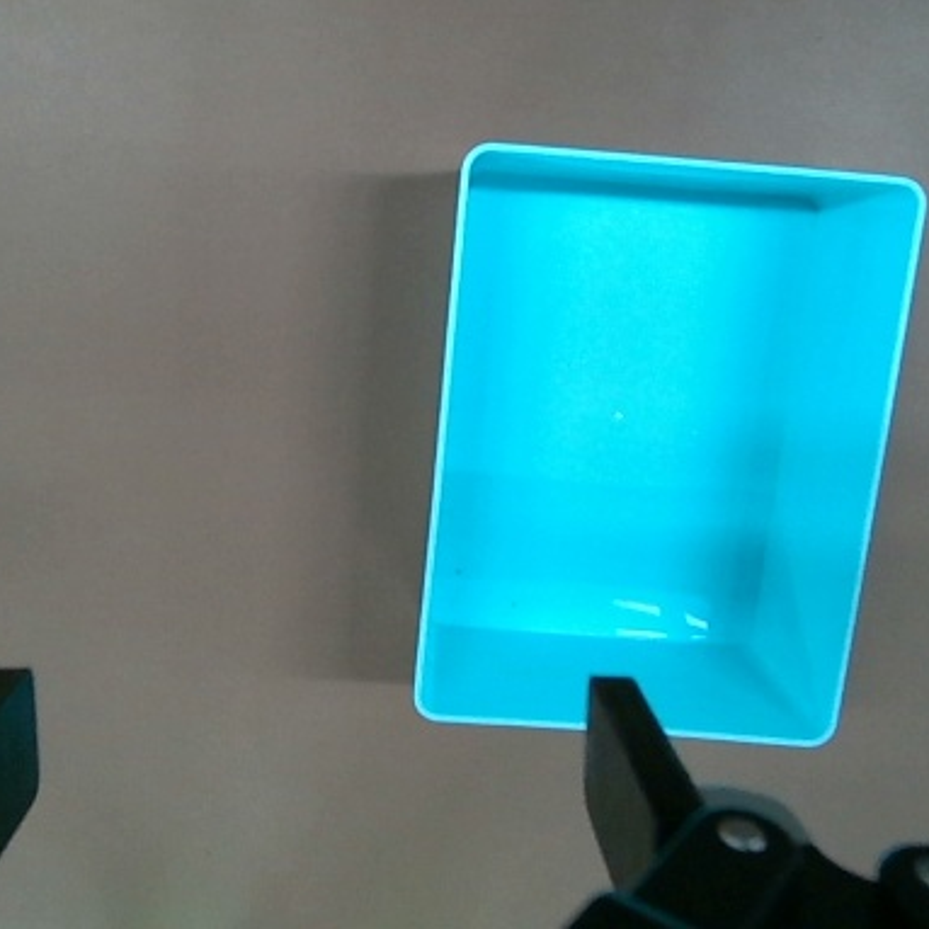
<question>Left or right of the gripper: the turquoise bin at (675, 333)? Answer in JSON.</question>
<answer>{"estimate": "right"}</answer>
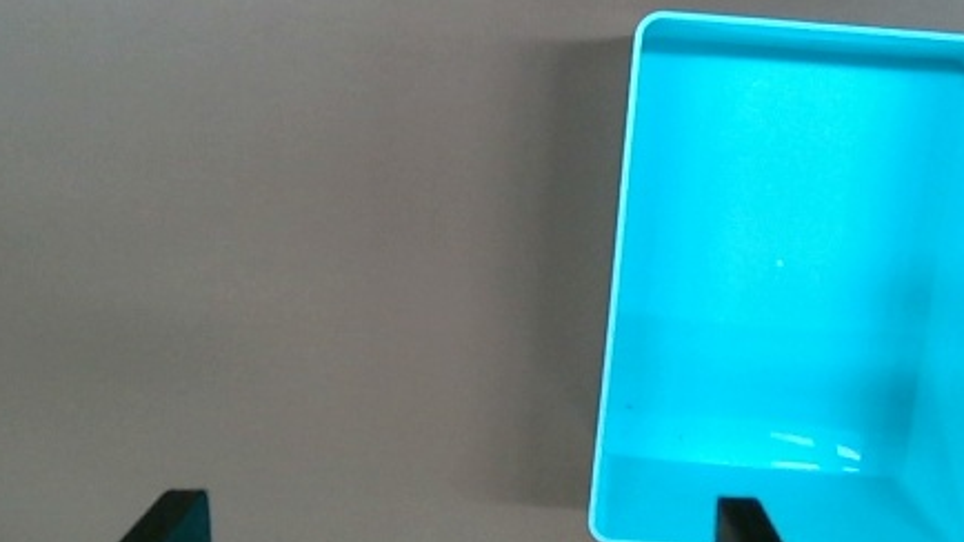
<question>Left or right of the gripper: the turquoise bin at (836, 185)? Answer in JSON.</question>
<answer>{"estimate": "right"}</answer>
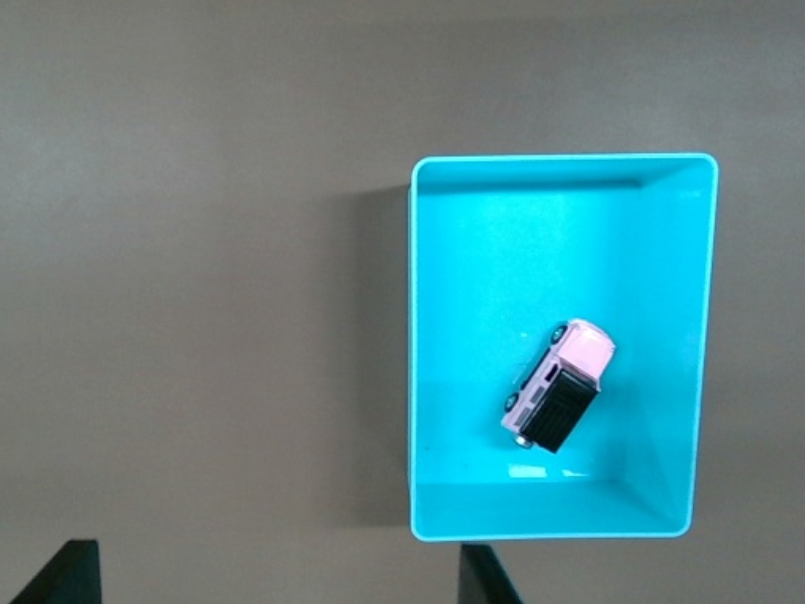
<question>Left or right of the gripper: the car at (552, 399)? Answer in JSON.</question>
<answer>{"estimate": "right"}</answer>
